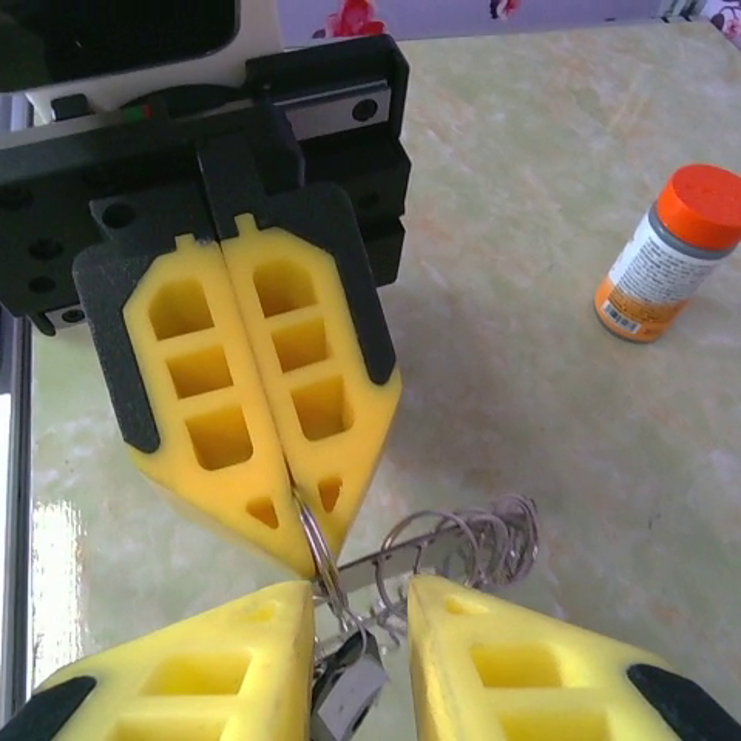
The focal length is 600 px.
Which way does the white label at [649, 270] travel if it's shoved outward, away from the photo's middle, left or right? -> Right
Which half of the picture (right or left) would you mask so that the orange-capped bottle at [707, 207] stays visible? -> Left
